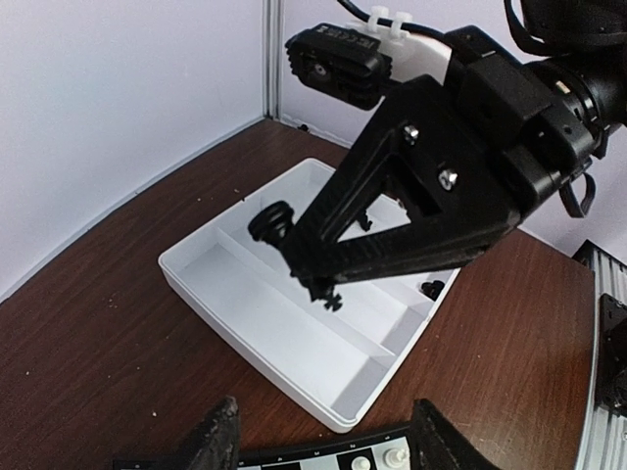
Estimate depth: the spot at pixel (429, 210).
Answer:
Around 0.125 metres.
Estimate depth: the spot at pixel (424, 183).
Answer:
Around 0.112 metres.
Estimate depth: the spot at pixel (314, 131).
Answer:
Around 0.699 metres.
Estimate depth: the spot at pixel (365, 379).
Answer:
Around 0.304 metres.
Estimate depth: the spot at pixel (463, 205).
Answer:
Around 0.097 metres.
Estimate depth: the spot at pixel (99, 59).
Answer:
Around 0.330 metres.
